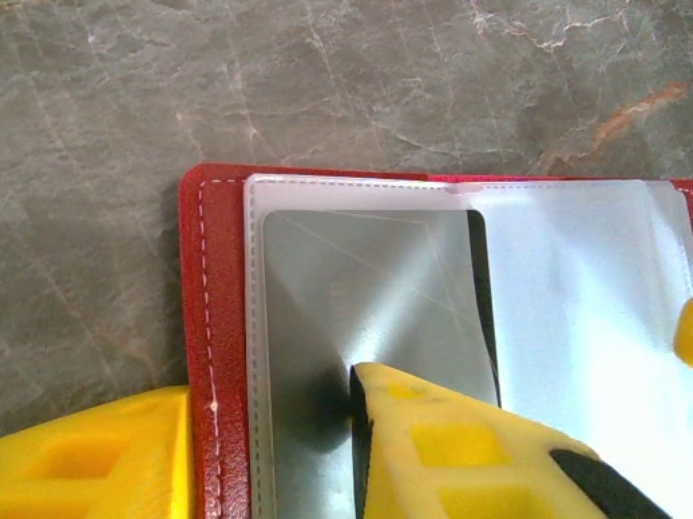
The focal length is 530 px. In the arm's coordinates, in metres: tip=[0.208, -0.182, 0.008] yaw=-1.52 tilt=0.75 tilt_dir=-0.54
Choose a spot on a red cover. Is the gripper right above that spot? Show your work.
Red cover: at (212, 187)
Going straight down, the gripper lands at: (278, 393)
Error right in the image ≈ -0.013 m
Error up in the image ≈ 0.036 m
Image right, in the arm's axes = (cos(yaw), sin(yaw)) = (cos(-1.52), sin(-1.52)) = (0.051, -0.999)
Image up, in the arm's axes = (-sin(yaw), cos(yaw)) = (0.999, 0.051)
Move = error right × image right + error up × image up = -0.013 × (0.051, -0.999) + 0.036 × (0.999, 0.051) = (0.035, 0.015) m
New position = tip + move = (0.208, -0.182) + (0.035, 0.015) = (0.243, -0.167) m
Length of the move = √(0.035² + 0.015²) = 0.038 m
Lined up (within 0.02 m)? 0.038 ≥ 0.02, so no
